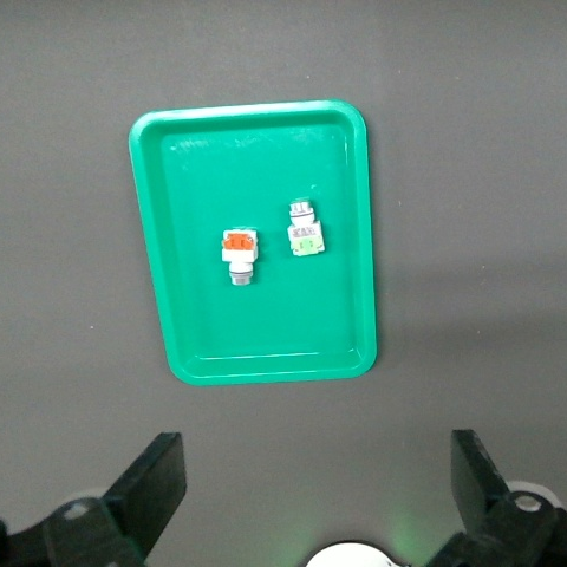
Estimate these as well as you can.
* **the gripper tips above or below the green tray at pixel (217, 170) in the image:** Below.
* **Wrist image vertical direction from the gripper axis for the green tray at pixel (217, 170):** Up.
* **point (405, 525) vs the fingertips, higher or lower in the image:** Lower.
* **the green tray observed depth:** 0.538 m.
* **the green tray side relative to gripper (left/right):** Left.
